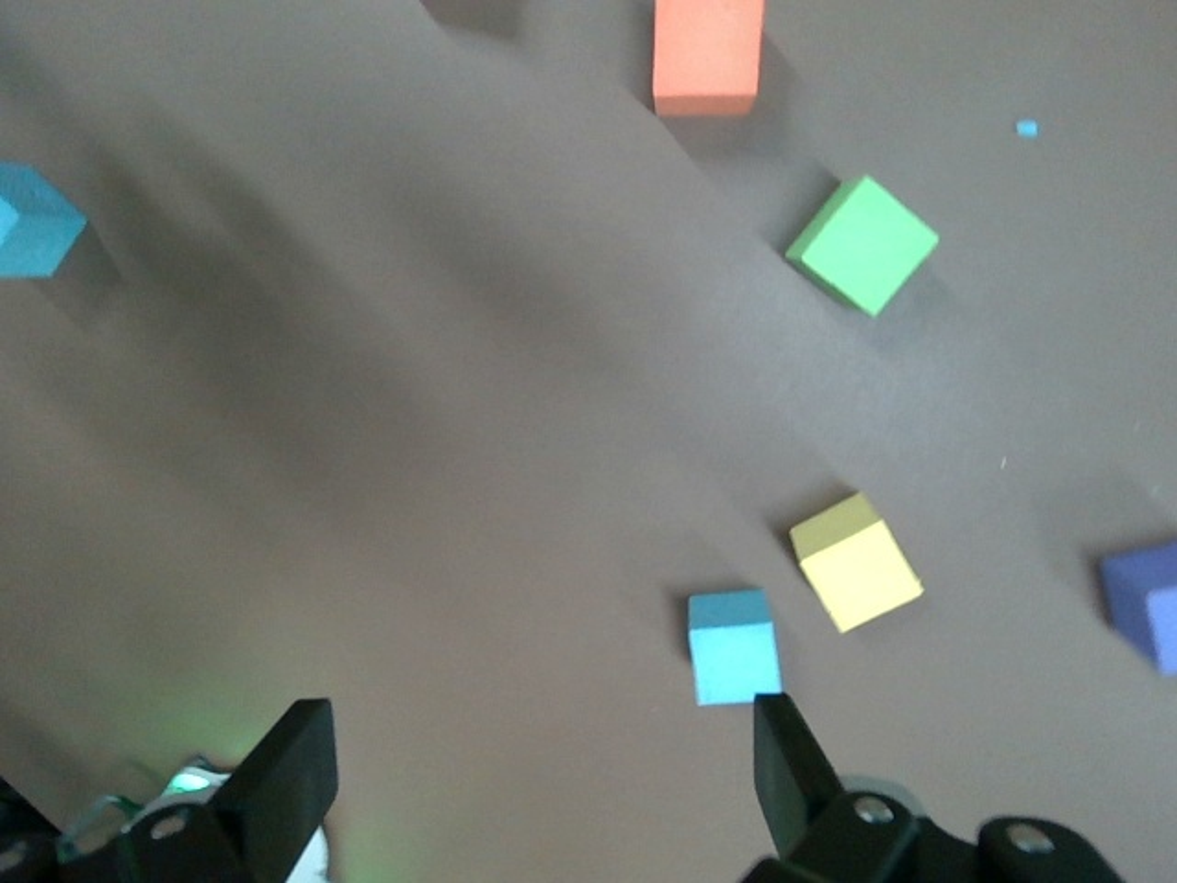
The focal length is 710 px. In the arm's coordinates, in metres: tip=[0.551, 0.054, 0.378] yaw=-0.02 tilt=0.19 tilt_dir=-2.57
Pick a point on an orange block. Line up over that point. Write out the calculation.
Orange block: at (705, 37)
Where the gripper would land: (655, 411)
Offset right in the picture ≈ 0.030 m
Offset up in the picture ≈ 0.236 m
Picture right, in the arm's axes = (cos(yaw), sin(yaw)) = (cos(-0.02), sin(-0.02)) = (1.000, -0.020)
Picture up, in the arm's axes = (-sin(yaw), cos(yaw)) = (0.020, 1.000)
Move = offset right · picture right + offset up · picture up = 0.030 · (1.000, -0.020) + 0.236 · (0.020, 1.000) = (0.035, 0.235) m
Target = tip + move = (0.551, 0.054) + (0.035, 0.235) = (0.586, 0.289) m
Length of the move = √(0.035² + 0.235²) = 0.238 m
Lined up already (within 0.02 m)? 0.238 ≥ 0.02, so no
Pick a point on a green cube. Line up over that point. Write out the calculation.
Green cube: at (865, 243)
Where the gripper would land: (655, 411)
Offset right in the picture ≈ 0.130 m
Offset up in the picture ≈ 0.117 m
Picture right, in the arm's axes = (cos(yaw), sin(yaw)) = (cos(-0.02), sin(-0.02)) = (1.000, -0.020)
Picture up, in the arm's axes = (-sin(yaw), cos(yaw)) = (0.020, 1.000)
Move = offset right · picture right + offset up · picture up = 0.130 · (1.000, -0.020) + 0.117 · (0.020, 1.000) = (0.132, 0.114) m
Target = tip + move = (0.551, 0.054) + (0.132, 0.114) = (0.683, 0.168) m
Length of the move = √(0.132² + 0.114²) = 0.174 m
Lined up already (within 0.02 m)? 0.174 ≥ 0.02, so no
